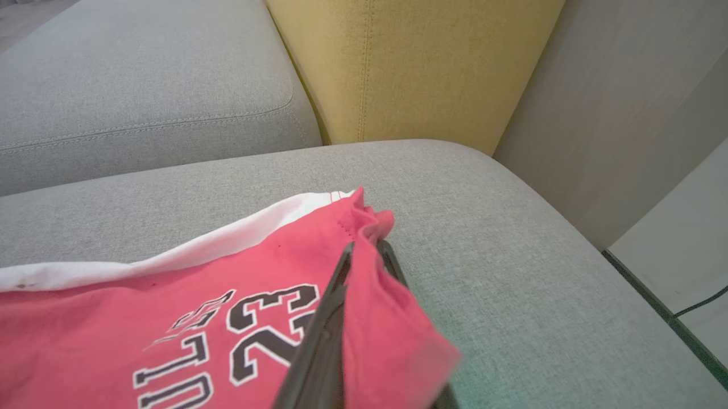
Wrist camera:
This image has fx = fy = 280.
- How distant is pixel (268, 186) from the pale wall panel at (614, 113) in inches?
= 18
